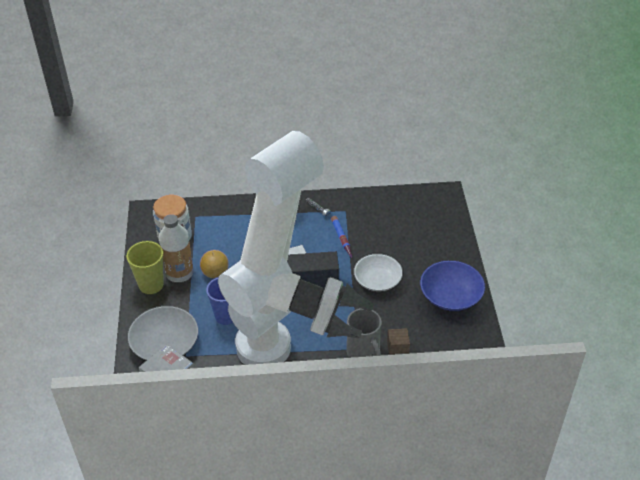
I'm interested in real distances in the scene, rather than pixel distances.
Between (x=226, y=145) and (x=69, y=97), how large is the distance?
2.095ft

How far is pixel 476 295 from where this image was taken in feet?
6.830

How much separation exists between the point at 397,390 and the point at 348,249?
68.2 centimetres

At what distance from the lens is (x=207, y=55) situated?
149.70 inches

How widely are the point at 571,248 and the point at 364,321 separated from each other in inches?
50.95

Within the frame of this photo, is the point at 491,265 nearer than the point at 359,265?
No

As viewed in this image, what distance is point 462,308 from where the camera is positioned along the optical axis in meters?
2.031

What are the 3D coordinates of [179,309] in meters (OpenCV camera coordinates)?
(-0.306, 0.151, 2.042)

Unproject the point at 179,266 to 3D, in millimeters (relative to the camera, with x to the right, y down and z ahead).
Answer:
(-315, 59, 2101)

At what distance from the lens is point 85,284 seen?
2953mm

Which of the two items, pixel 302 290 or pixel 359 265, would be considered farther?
pixel 359 265

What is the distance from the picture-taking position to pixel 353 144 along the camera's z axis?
3411 mm

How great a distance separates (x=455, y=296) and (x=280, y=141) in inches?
28.80

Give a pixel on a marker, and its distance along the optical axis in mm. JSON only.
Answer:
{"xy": [341, 234], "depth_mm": 2217}

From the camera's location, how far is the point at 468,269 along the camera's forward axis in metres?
2.118

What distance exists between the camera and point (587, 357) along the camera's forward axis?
2.741m

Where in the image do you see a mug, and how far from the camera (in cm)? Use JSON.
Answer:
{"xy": [365, 341], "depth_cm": 192.0}

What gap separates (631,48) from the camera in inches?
150.11

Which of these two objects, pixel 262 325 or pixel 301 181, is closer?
pixel 301 181
